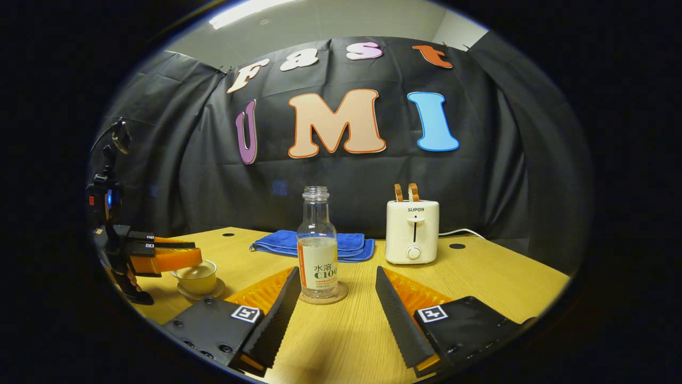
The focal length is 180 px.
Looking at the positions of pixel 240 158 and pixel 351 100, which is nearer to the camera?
pixel 351 100

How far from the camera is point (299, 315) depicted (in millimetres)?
176

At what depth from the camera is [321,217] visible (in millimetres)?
237

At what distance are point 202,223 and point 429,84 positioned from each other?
1.451 m

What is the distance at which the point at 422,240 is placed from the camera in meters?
0.326

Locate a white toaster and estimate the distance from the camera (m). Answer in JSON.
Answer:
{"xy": [412, 232], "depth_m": 0.335}

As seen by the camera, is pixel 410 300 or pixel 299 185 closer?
pixel 410 300

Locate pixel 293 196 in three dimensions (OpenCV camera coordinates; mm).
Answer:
(-193, 0, 653)

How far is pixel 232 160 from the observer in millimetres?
715

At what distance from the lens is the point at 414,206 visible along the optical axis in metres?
0.336

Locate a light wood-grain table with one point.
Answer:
(495, 277)

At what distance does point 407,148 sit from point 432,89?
0.344m

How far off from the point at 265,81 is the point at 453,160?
1.023 m

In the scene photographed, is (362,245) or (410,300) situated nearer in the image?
(410,300)

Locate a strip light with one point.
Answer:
(248,12)

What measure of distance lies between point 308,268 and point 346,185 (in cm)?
42.1

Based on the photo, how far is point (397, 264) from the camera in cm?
35.7

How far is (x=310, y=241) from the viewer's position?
0.719 feet

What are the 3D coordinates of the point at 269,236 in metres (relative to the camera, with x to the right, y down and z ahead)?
(-0.256, 0.159, 0.544)

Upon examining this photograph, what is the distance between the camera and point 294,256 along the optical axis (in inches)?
16.80
